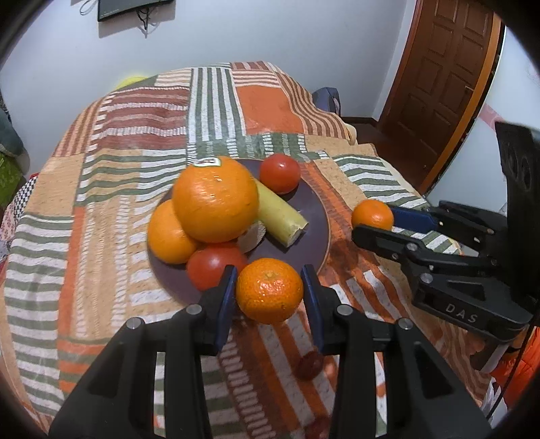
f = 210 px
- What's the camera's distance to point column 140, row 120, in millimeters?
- 288 mm.
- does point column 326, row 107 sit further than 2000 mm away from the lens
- No.
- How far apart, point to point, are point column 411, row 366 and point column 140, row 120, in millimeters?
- 432 mm.
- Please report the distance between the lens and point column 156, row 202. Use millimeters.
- 234 mm.
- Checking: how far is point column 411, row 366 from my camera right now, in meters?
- 0.041 m.
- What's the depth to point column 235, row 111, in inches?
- 14.1 in.
